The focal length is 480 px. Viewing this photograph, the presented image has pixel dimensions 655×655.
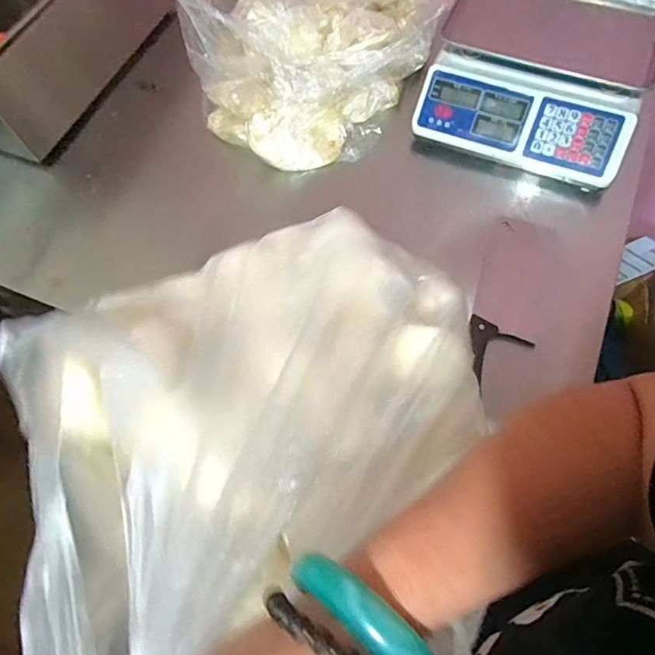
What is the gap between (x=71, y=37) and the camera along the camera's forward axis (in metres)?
0.930

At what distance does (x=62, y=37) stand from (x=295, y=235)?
772 mm

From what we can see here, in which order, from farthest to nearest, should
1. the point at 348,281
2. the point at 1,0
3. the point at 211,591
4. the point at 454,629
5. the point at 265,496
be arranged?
the point at 1,0
the point at 348,281
the point at 454,629
the point at 265,496
the point at 211,591

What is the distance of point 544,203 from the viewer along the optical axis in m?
0.697

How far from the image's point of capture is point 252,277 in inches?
16.92

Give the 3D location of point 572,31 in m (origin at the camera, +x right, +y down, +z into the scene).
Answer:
(0.401, -0.484, 0.769)

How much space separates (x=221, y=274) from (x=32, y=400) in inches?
8.18

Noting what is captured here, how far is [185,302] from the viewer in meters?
0.419

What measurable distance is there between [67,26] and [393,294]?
0.902 meters

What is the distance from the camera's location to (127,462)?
0.272m

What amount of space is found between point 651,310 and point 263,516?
48.96 inches

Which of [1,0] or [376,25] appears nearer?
[376,25]

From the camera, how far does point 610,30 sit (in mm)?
746

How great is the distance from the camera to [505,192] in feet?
2.333

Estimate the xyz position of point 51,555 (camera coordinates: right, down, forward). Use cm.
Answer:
(-13.4, 11.1, 24.6)

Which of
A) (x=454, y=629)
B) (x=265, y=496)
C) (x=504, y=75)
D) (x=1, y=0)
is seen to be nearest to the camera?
(x=265, y=496)

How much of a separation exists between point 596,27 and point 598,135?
0.769 feet

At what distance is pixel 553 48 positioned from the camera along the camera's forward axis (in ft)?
2.597

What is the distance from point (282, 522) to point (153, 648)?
0.223ft

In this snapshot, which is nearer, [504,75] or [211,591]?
[211,591]

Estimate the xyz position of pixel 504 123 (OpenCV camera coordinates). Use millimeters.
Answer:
(262, -300, 699)

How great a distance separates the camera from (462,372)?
45.0cm
